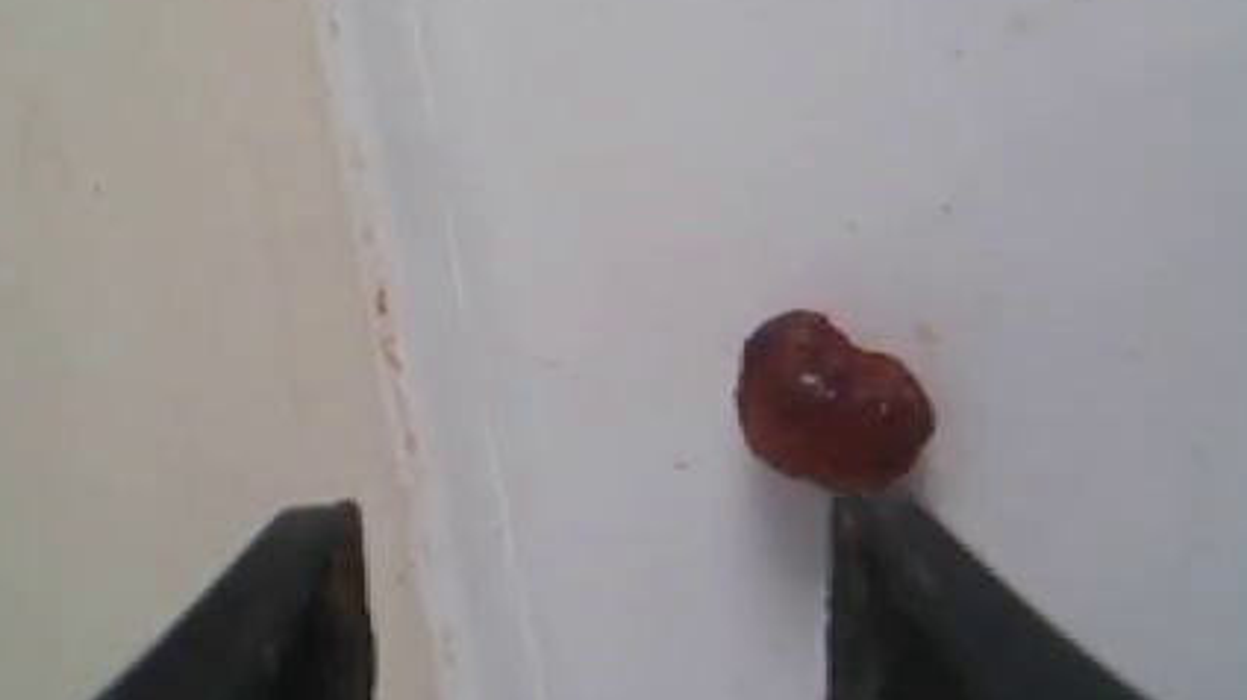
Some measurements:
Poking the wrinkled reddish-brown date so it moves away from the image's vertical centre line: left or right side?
Left.

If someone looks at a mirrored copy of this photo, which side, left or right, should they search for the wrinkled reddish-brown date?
Left.

